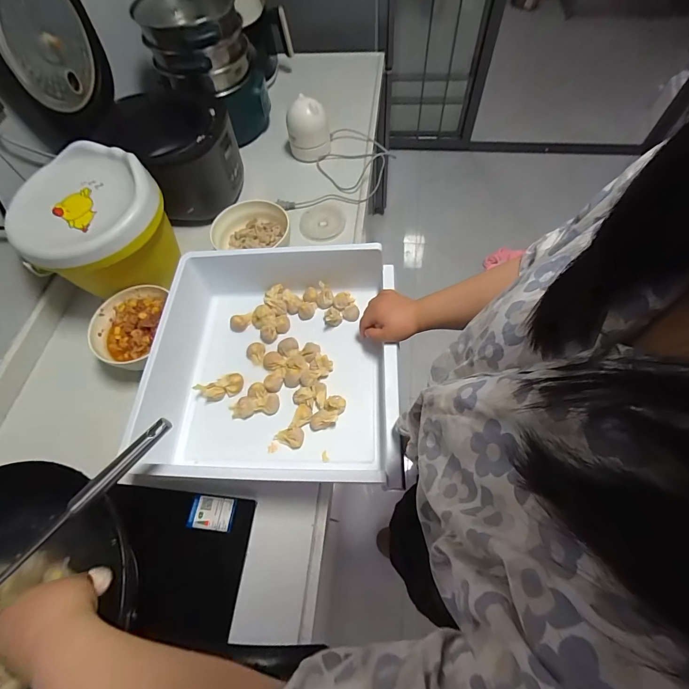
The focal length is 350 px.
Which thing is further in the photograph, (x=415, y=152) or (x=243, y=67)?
(x=415, y=152)

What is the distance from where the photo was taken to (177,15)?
728 millimetres

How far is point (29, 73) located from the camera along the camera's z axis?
59.6 centimetres

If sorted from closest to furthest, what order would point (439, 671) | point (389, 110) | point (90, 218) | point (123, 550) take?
point (439, 671)
point (123, 550)
point (90, 218)
point (389, 110)

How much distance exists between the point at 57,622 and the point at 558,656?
35.8 centimetres

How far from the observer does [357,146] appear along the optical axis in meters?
0.987

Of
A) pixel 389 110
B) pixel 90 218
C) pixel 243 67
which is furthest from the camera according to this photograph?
pixel 389 110

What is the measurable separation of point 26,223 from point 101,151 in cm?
17.6

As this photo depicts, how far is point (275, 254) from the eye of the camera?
624 mm

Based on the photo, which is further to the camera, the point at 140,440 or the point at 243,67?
the point at 243,67

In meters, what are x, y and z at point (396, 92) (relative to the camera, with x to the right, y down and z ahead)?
(0.271, -1.302, 1.836)

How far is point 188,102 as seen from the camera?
808 millimetres

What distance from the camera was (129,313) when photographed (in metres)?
0.611

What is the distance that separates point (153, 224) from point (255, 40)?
0.813 m

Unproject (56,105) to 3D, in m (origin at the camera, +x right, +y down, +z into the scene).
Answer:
(-0.527, -0.436, 0.649)

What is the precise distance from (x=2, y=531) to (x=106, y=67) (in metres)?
0.861

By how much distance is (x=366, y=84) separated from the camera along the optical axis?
1.213 metres

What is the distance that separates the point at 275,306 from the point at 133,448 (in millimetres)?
343

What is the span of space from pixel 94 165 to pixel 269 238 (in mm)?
317

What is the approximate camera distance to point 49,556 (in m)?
0.432

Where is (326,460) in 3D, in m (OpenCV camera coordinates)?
(-0.027, 0.178, 0.544)

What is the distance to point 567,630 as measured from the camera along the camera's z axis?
13.0 centimetres

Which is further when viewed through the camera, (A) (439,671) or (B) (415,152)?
(B) (415,152)
